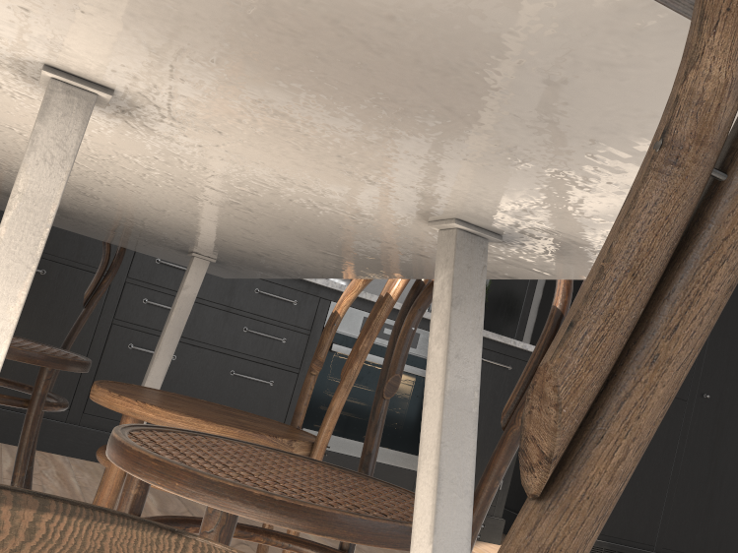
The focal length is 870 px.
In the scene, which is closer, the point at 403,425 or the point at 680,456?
the point at 403,425

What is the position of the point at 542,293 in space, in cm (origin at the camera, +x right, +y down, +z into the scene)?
(99, 10, 496)

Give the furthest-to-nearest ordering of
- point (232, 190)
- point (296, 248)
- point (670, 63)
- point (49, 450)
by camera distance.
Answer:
point (49, 450), point (296, 248), point (232, 190), point (670, 63)

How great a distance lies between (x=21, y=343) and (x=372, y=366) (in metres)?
1.95

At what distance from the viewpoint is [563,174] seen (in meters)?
0.58

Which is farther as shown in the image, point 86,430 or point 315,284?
point 315,284

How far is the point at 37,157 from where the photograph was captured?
0.71m

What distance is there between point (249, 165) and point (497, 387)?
11.3 ft

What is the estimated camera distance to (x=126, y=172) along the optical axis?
1.10m

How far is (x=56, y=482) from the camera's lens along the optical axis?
2.88 meters

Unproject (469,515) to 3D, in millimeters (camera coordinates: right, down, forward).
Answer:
(83, 197, 724)

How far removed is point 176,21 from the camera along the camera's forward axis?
500 millimetres

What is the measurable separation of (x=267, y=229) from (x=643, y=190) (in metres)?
1.01

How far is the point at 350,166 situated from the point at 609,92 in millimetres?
335

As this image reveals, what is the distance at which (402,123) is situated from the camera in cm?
57

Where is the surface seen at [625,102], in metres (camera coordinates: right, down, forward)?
(0.13, -0.09, 0.43)

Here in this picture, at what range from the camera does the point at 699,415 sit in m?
4.62

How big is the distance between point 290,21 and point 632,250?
0.84ft

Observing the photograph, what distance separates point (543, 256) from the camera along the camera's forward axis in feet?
2.89

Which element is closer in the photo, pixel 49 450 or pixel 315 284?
pixel 49 450

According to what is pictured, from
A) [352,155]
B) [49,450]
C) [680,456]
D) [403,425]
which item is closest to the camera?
[352,155]

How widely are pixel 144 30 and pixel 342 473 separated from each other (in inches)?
33.6

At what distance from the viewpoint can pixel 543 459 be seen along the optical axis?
26cm
